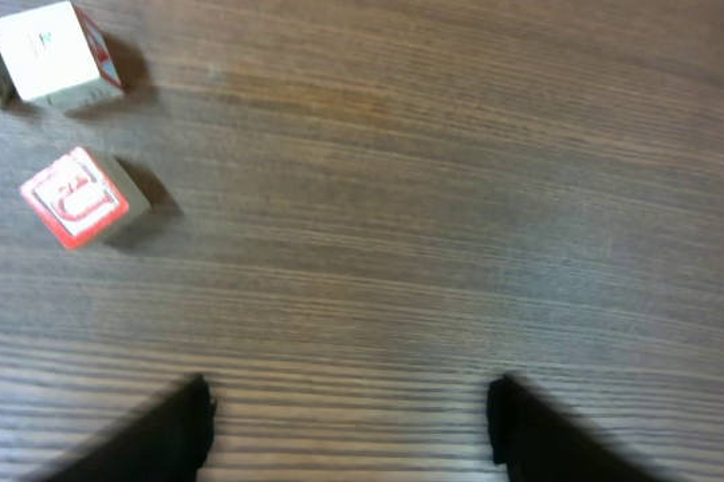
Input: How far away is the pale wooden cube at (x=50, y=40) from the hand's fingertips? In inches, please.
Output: Approximately 6.8 inches.
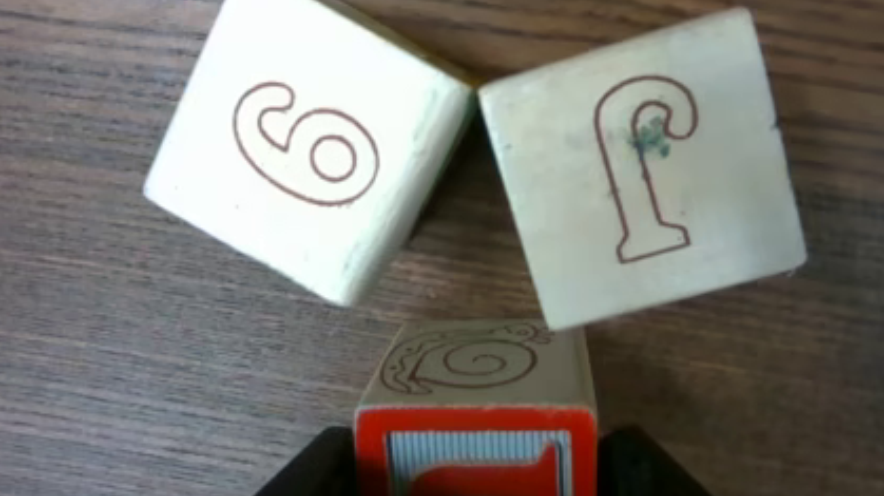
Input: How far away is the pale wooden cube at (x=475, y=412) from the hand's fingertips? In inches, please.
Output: Approximately 0.8 inches.
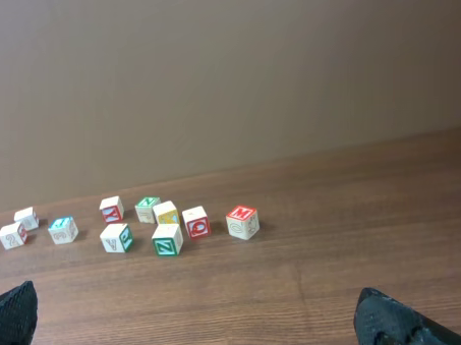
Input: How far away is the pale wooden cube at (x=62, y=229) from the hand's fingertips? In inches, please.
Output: Approximately 17.6 inches.
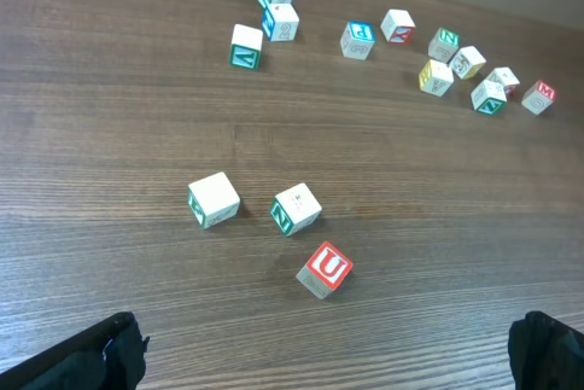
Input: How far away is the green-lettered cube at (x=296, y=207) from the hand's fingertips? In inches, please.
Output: Approximately 9.0 inches.
